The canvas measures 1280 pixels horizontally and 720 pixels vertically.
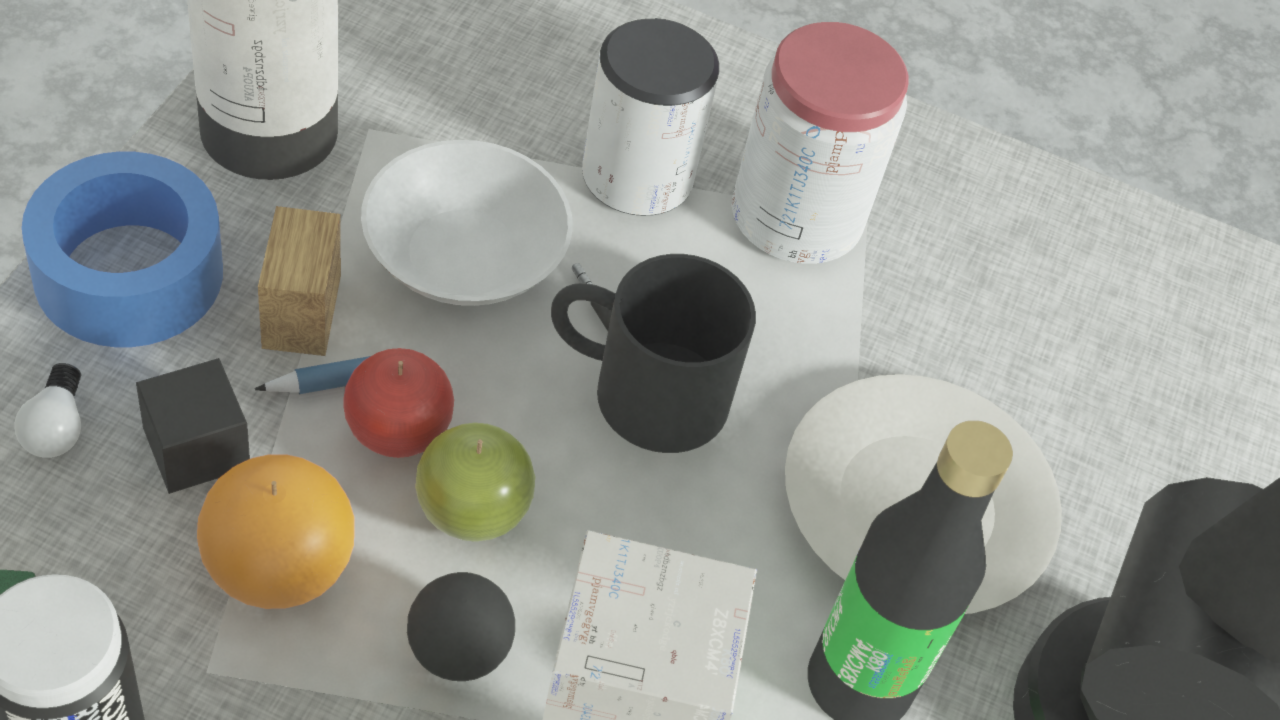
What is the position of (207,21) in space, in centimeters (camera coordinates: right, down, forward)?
(-25.1, -19.6, 104.4)

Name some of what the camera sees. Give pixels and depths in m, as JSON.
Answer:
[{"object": "ball", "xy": [461, 626], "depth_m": 0.912}, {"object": "can", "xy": [649, 115], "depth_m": 1.084}]

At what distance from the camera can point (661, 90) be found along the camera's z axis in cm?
107.7

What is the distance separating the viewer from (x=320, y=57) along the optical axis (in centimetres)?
108.0

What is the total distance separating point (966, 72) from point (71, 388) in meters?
1.73

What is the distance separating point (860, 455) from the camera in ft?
3.51

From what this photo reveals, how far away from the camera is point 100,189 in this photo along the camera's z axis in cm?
107.0

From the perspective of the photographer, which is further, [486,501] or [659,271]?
[659,271]

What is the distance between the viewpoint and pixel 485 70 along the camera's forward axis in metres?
1.22

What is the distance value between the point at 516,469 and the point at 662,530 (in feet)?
0.34

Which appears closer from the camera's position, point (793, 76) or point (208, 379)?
point (208, 379)

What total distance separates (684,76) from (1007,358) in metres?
0.27

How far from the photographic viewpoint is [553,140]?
1.19 meters

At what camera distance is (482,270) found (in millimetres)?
1114

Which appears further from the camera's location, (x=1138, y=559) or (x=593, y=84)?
(x=593, y=84)

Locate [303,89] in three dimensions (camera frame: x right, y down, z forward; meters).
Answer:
(-0.204, -0.164, 1.088)

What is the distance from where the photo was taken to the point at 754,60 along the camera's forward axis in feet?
4.14

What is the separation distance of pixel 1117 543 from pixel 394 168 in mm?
492
